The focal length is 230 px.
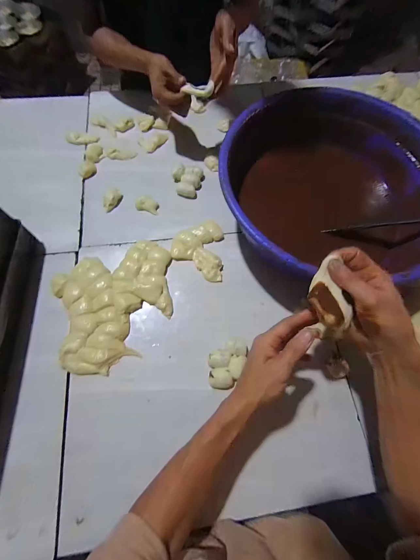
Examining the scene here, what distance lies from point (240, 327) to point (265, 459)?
219 millimetres

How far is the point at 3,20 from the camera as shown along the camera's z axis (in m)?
1.39

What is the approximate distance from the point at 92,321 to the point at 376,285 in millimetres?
448

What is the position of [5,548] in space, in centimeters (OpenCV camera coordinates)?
(-29.3, 38.5, 33.2)

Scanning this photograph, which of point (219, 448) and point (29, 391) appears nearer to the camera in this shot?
point (219, 448)

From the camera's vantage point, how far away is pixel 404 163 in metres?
0.48

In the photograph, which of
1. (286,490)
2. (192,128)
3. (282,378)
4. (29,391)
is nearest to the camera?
(282,378)

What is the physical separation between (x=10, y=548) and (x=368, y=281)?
0.61 m

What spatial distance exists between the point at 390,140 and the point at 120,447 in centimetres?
77.2

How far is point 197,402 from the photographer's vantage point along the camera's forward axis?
0.42 meters

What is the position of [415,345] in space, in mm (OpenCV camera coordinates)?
(225, 71, 254)

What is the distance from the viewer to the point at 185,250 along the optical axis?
0.50m

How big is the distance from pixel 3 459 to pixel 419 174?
88.9cm

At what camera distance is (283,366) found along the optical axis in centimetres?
27.1

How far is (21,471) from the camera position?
1.233 ft

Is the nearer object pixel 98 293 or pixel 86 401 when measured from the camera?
pixel 86 401

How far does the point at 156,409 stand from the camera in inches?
15.86

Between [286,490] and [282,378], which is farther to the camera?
[286,490]

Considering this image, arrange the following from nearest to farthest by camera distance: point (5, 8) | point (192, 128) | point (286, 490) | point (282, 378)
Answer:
point (282, 378) < point (286, 490) < point (192, 128) < point (5, 8)

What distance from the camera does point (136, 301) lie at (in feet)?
1.47

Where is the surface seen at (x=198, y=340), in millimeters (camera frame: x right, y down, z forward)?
(-22, 118, 450)

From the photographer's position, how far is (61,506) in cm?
34.7

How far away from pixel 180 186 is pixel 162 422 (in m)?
0.48
